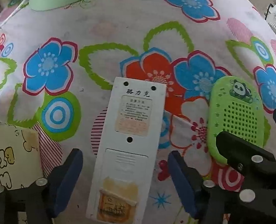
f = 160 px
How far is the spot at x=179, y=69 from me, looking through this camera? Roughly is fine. 153 millimetres
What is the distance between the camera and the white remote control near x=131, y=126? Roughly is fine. 117 millimetres
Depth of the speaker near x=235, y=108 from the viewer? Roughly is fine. 134 millimetres
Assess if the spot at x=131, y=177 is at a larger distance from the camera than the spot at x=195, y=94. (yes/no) no
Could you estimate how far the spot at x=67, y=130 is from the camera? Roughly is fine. 134 millimetres
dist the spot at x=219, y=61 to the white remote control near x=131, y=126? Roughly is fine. 129 millimetres
